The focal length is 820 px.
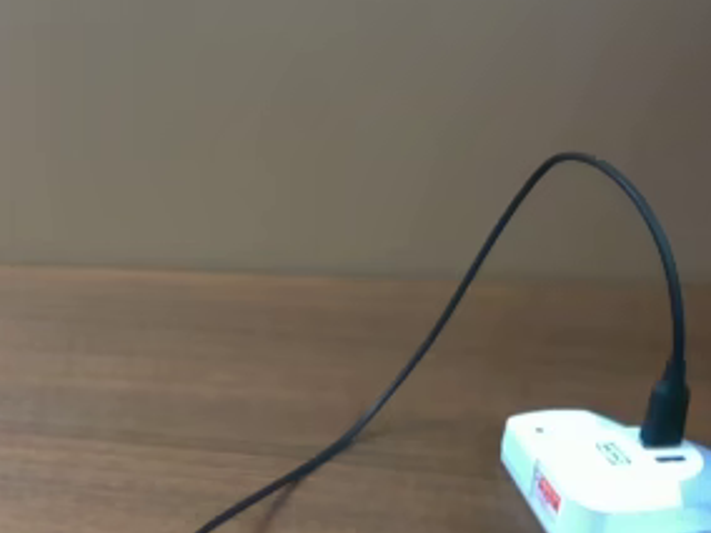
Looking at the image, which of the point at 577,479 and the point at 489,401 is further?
the point at 489,401

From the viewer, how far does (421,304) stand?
59.0cm

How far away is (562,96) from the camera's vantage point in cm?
58.6

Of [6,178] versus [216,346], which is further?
[6,178]

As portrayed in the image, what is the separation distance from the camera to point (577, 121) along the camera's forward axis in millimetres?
593

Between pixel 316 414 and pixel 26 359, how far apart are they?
0.19 metres

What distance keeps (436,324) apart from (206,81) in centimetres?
23.3

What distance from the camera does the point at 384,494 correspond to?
0.39 m

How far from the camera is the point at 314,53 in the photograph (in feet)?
1.87

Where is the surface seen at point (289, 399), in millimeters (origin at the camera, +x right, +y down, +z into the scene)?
(-39, 76, 465)

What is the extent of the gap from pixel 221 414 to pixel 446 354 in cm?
15.2

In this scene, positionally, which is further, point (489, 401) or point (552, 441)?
point (489, 401)

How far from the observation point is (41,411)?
1.434 feet

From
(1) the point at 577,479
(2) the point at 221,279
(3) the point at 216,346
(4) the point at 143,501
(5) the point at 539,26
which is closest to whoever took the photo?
(1) the point at 577,479

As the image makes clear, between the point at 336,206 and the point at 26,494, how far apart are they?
12.74 inches

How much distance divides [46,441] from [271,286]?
23.5 centimetres

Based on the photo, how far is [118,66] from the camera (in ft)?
1.87

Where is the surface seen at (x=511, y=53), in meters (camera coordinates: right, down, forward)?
(0.100, -0.141, 0.573)

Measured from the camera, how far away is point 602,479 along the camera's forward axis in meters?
0.34

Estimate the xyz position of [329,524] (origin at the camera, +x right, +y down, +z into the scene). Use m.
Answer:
(-0.013, 0.118, 0.372)

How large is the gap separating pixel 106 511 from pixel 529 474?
0.19 metres

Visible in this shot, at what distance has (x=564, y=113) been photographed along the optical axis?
591mm

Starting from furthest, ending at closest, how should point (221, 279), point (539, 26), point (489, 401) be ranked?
point (221, 279), point (539, 26), point (489, 401)
